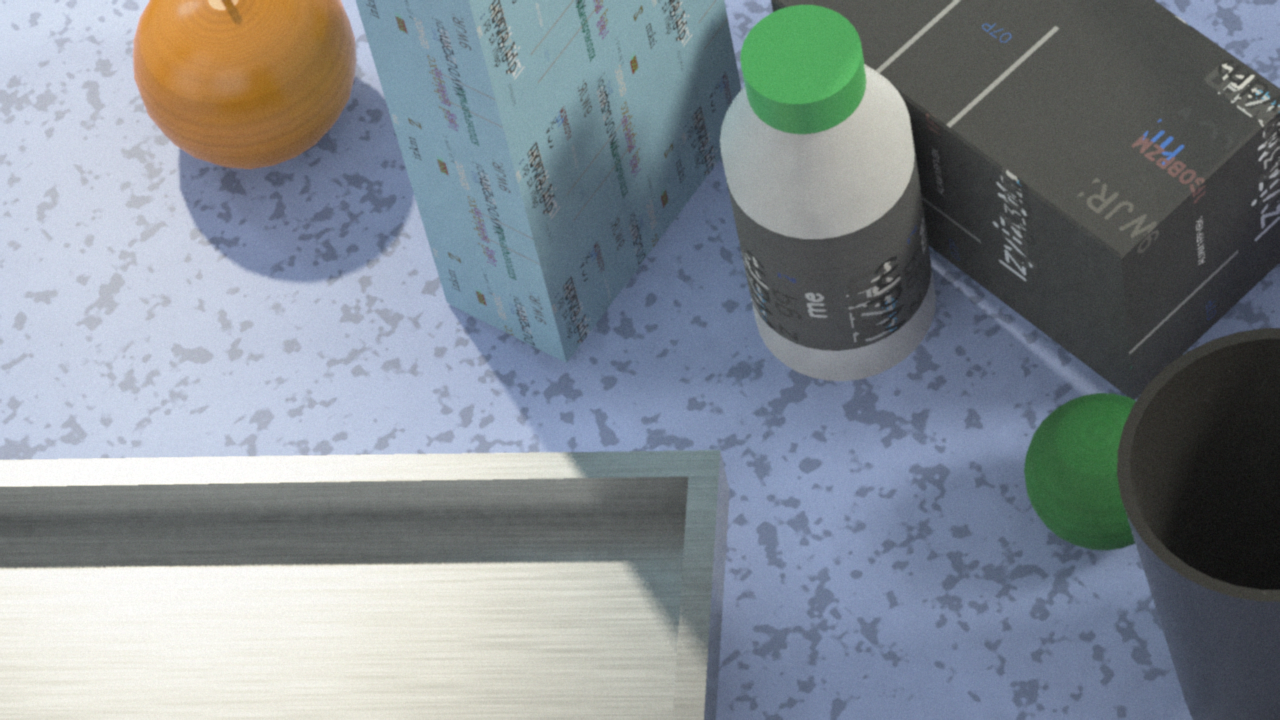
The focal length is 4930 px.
How far does the ball at (1080, 472) sit from the bottle at (826, 200) in meters? No need to be exact.
0.1 m

From the camera, how far is the bottle at (826, 200) in meters? No need to be exact.
1.2 m

How far off is the spot at pixel (233, 24) from the spot at pixel (863, 475) in meters? No need to be exact.
0.2 m

Find the depth of the spot at pixel (885, 1). (in meters) No need to be exact.
1.3 m

